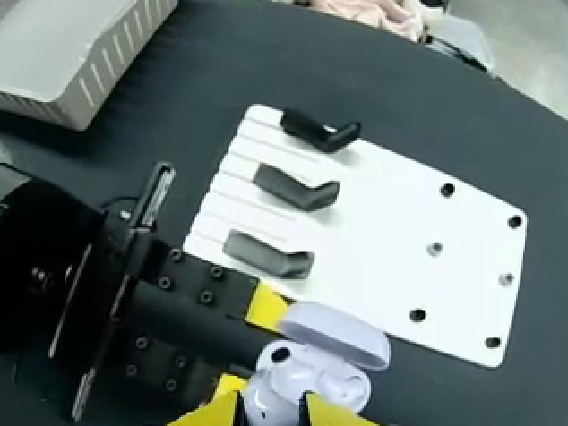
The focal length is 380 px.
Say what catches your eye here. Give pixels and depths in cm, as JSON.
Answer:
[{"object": "black stands", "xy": [294, 183], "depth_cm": 30.2}]

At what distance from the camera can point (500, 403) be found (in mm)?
274

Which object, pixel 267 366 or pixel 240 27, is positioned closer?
pixel 267 366

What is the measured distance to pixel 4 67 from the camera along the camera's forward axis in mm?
387

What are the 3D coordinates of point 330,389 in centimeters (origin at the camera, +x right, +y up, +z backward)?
(1.9, -7.0, -13.8)

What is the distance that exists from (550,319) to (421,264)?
16.4 centimetres

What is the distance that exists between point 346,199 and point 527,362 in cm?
23.8

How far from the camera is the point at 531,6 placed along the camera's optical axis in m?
1.73

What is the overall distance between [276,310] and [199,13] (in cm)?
40.0

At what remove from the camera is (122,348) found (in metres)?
0.15

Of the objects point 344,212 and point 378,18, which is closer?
point 344,212

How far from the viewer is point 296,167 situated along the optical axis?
333mm

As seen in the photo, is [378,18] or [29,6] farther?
[378,18]

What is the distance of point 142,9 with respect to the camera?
13.85 inches

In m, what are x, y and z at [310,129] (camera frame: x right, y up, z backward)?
(0.023, 0.072, -0.322)

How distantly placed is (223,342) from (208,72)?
273 mm

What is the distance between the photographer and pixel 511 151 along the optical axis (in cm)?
36.7

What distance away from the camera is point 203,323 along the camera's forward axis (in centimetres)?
29.1
